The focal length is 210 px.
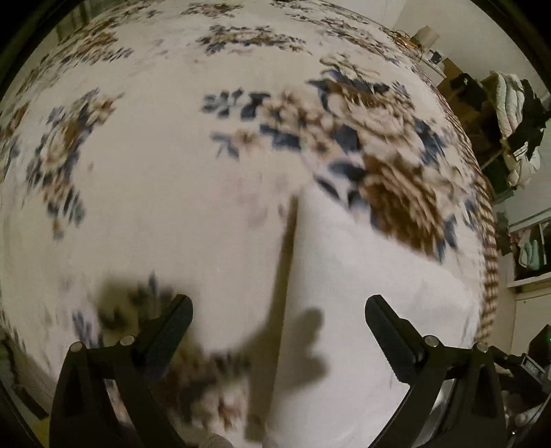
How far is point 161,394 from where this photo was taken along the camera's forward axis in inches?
4.97

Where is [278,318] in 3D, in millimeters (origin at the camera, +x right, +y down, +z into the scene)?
(0, 72, 169)

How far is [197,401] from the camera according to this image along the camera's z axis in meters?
0.13

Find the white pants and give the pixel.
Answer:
(362, 310)

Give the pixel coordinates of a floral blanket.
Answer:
(179, 192)

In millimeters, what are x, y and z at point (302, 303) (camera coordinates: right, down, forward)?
(19, 56, 161)

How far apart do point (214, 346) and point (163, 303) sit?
5.5 cm

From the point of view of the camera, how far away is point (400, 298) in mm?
176

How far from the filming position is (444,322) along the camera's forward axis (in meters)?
0.18

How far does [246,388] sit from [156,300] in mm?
108

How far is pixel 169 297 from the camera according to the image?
0.500 ft

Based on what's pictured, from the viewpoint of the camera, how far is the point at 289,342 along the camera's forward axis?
155 millimetres

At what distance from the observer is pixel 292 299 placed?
16.4 centimetres

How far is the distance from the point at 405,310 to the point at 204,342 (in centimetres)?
18.9

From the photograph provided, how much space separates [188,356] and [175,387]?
0.04 metres

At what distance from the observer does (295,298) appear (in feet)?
0.54
